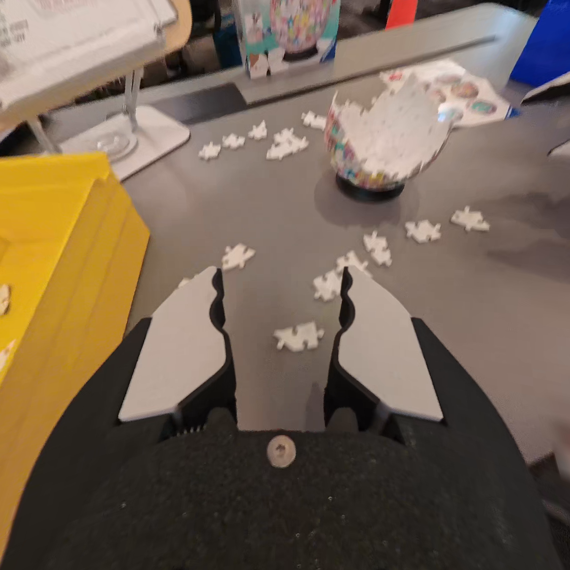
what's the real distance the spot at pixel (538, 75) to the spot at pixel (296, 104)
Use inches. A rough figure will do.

~16 in

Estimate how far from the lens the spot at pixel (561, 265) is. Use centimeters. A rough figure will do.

Looks like 25 cm.

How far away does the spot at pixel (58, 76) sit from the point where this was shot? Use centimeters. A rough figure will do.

About 24 cm from the camera.

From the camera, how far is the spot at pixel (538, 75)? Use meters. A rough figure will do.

Roughly 0.40 m.

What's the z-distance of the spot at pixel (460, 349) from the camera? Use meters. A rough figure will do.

0.22 m.

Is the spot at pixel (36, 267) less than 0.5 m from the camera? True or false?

True.

